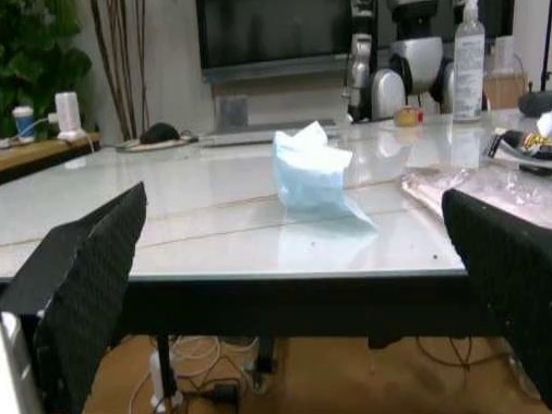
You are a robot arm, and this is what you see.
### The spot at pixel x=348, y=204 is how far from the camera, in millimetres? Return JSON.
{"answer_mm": 344}

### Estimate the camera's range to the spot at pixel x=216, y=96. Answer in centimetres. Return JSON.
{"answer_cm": 271.3}

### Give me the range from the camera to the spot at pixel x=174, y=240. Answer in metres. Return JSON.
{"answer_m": 0.349}

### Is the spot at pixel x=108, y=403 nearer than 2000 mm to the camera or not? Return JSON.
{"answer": true}

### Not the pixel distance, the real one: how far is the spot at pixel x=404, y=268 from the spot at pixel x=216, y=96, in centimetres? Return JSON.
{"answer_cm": 259.8}

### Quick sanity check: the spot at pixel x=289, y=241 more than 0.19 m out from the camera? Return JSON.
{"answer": true}

